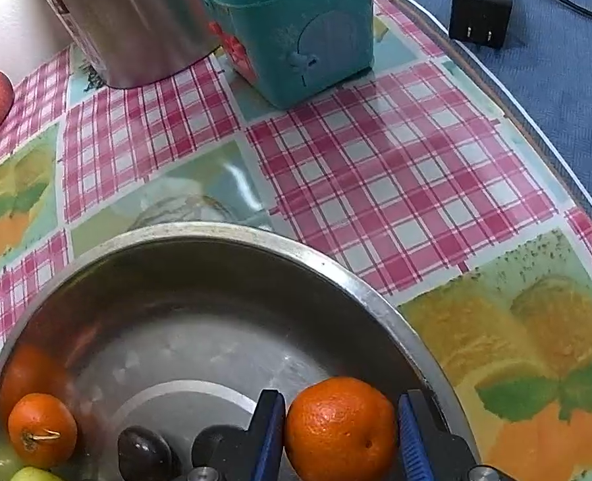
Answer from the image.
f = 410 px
The camera is separated from the spot at pixel <100, 270> by 16.7 cm.
When the spot at pixel <293, 97> and the spot at pixel <55, 18> are compared by distance to the camera, the closer is the spot at pixel <293, 97>.
For the spot at pixel <444, 199> versus the spot at pixel <184, 452>, closer to the camera is the spot at pixel <184, 452>.
Between the spot at pixel <305, 447> and the spot at pixel <554, 219>, the nearer to the camera turns out to be the spot at pixel <305, 447>.
In the real scene, the spot at pixel <293, 97> and the spot at pixel <184, 452> are separated by 18.6 cm, point to point.
